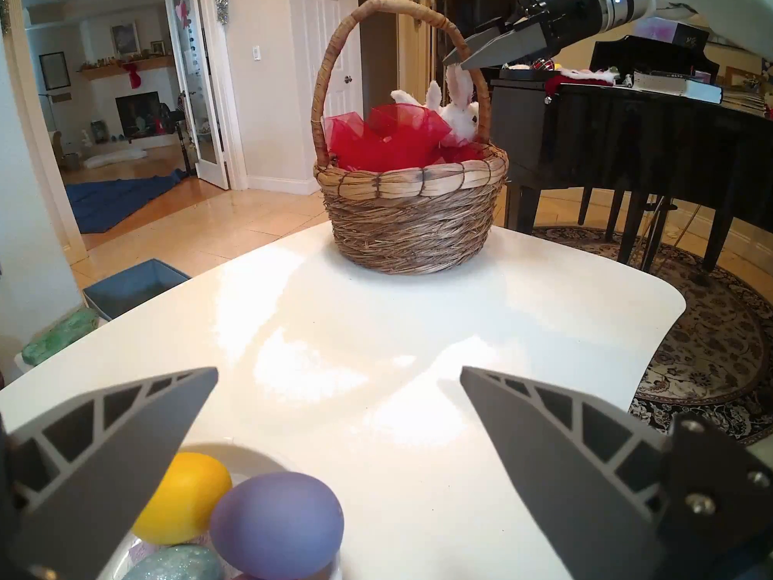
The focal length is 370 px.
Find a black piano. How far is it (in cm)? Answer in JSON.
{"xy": [573, 127], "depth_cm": 102.2}
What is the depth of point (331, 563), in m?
0.14
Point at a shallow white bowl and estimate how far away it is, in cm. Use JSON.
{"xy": [243, 462], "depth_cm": 19.2}
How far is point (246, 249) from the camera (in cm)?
239.5
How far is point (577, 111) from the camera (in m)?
0.98
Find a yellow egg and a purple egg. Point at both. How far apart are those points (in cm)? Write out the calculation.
Yellow egg: pixel (195, 480), depth ~ 16.0 cm
Purple egg: pixel (278, 526), depth ~ 12.6 cm
Gap across the image ~ 4.3 cm
Depth gap = 16.0 - 12.6 = 3.4 cm
Distance = sqrt(gap across the image**2 + depth gap**2) = sqrt(4.3**2 + 3.4**2) = 5.5 cm
